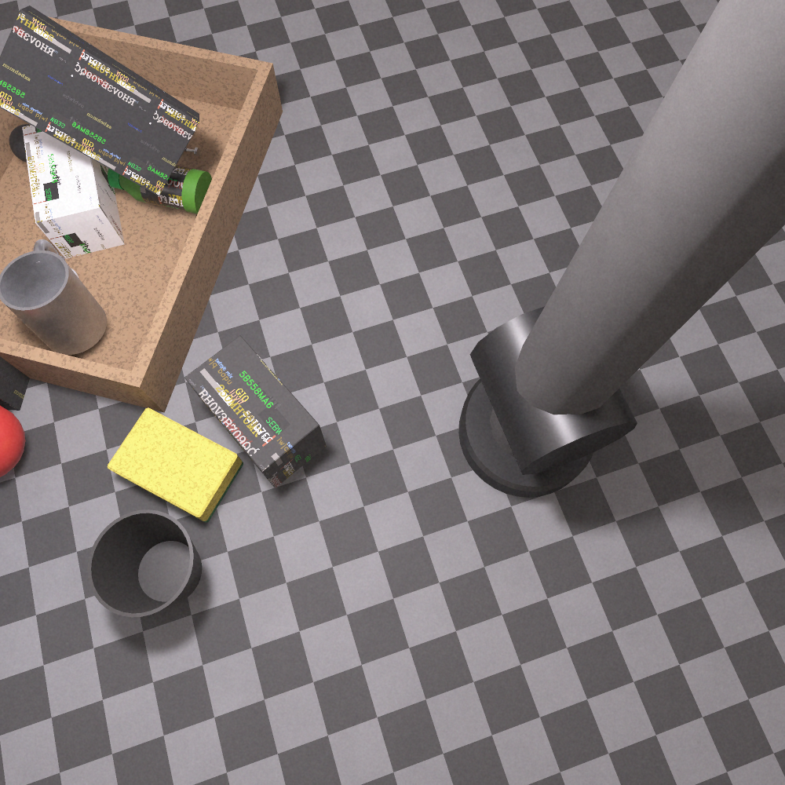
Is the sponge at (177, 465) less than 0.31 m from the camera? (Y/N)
N

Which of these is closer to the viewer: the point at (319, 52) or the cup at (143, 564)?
the cup at (143, 564)

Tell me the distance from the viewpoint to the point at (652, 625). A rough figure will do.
around 0.64 m

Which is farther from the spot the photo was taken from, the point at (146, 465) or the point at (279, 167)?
the point at (279, 167)

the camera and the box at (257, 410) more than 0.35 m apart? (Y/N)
Y

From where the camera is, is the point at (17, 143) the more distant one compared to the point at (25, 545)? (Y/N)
Y

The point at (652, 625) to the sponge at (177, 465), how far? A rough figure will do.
around 0.47 m

